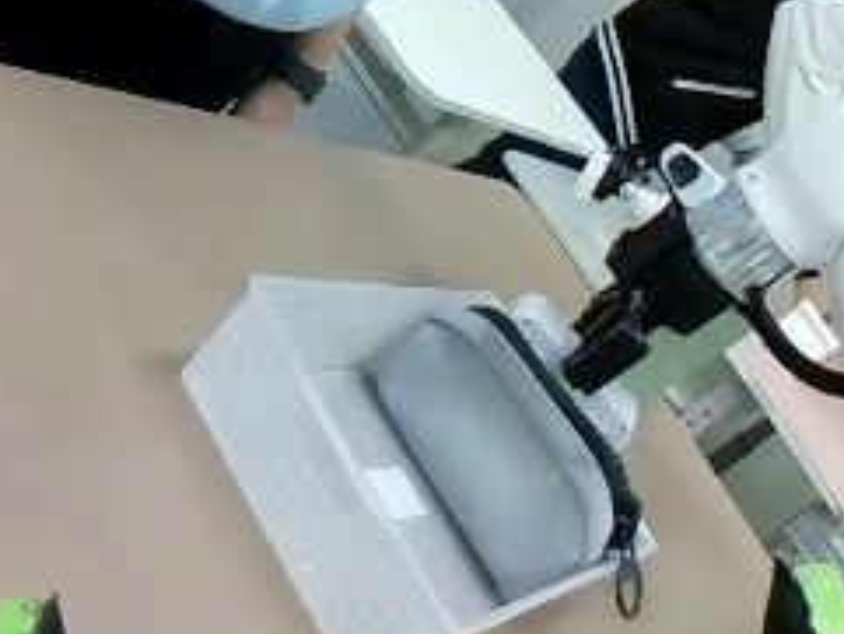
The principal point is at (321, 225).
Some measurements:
Assuming the axes x right, y down, z forward, what is the location of the grey pouch in meters relative to the camera?
(0.124, 0.153, 0.757)
